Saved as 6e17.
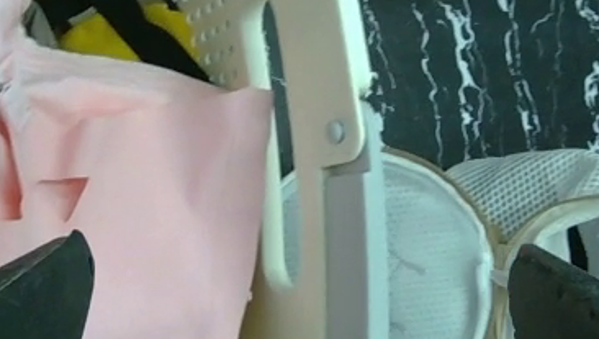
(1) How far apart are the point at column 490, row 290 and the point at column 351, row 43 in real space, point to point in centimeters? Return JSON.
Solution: {"result_cm": 25.2}
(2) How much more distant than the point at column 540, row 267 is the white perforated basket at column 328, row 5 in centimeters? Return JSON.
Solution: {"result_cm": 11.3}
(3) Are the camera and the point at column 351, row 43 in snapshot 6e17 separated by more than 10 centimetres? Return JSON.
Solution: {"result": true}
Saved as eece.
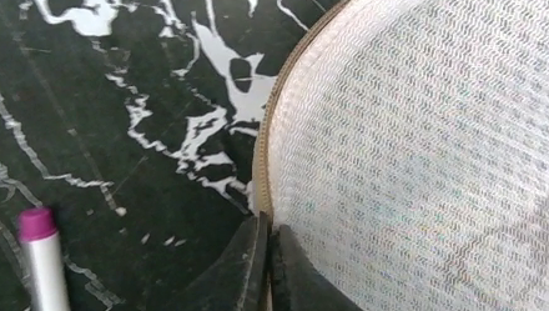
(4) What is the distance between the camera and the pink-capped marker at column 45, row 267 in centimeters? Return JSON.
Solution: {"result_cm": 16.7}
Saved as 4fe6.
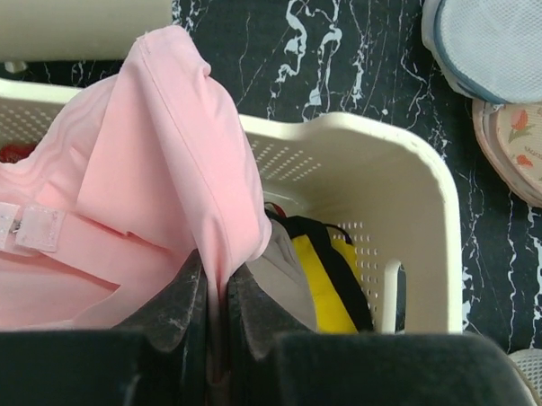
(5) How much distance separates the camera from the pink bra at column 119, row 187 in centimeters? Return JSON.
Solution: {"result_cm": 13.3}
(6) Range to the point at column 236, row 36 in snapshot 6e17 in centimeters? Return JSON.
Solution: {"result_cm": 28.9}
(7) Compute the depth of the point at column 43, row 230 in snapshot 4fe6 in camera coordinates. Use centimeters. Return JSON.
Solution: {"result_cm": 13.7}
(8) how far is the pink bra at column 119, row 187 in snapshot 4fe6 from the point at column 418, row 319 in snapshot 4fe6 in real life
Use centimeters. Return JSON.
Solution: {"result_cm": 19.5}
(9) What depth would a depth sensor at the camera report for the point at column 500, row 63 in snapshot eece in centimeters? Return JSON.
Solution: {"result_cm": 13.7}
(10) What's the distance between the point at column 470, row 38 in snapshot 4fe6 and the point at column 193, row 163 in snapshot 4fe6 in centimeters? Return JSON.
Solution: {"result_cm": 41.0}
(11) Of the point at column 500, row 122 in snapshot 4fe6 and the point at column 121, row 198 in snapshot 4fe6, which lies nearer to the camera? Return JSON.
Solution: {"result": "point at column 121, row 198 in snapshot 4fe6"}
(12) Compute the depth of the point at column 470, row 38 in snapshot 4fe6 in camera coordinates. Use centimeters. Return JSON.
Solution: {"result_cm": 42.7}
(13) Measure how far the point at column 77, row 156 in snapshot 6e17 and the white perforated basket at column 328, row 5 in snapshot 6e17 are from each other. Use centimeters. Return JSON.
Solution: {"result_cm": 9.9}
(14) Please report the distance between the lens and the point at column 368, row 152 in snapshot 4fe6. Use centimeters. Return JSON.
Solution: {"result_cm": 24.2}
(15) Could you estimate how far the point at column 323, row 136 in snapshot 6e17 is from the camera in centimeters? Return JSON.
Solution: {"result_cm": 24.6}
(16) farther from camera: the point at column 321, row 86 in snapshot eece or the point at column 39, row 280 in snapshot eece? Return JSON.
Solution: {"result": "point at column 39, row 280 in snapshot eece"}
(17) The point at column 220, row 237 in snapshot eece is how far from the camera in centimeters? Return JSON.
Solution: {"result_cm": 16.8}
